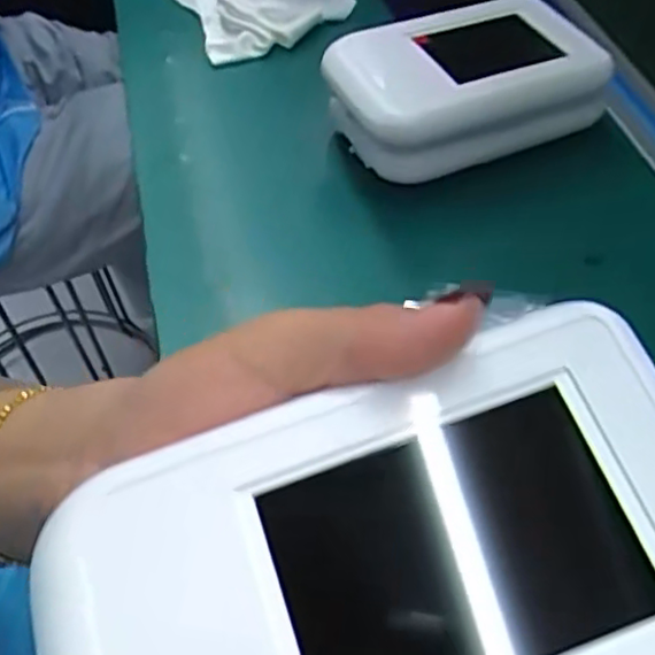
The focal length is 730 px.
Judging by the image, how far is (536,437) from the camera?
0.345 metres

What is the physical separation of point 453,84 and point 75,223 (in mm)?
418

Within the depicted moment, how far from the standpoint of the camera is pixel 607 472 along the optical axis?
6.49 inches

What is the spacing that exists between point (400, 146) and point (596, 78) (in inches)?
4.61

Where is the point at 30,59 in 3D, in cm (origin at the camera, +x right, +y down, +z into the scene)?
(-31.6, -28.5, 78.0)

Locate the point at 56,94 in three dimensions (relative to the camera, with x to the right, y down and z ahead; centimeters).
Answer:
(-28.1, -24.1, 76.1)

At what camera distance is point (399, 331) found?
16.5 centimetres

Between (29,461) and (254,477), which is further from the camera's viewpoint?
(29,461)

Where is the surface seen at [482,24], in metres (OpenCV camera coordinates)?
(0.093, -0.181, 0.435)

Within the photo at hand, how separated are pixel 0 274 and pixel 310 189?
412 millimetres

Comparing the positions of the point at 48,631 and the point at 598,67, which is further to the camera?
the point at 598,67

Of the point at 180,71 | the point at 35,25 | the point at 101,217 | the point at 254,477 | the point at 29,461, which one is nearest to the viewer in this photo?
the point at 254,477

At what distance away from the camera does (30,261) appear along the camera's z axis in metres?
0.715

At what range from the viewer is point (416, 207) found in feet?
1.392

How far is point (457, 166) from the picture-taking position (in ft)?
1.360

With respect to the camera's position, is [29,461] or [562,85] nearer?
[29,461]

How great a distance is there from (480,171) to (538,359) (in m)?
0.271

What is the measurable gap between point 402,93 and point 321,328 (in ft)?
0.761

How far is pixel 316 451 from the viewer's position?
0.552 ft

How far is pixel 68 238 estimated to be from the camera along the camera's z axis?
69.3cm

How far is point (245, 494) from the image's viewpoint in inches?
6.58

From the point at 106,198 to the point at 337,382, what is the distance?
1.781 feet

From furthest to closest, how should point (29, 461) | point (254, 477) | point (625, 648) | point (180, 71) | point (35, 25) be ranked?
point (35, 25), point (180, 71), point (29, 461), point (254, 477), point (625, 648)
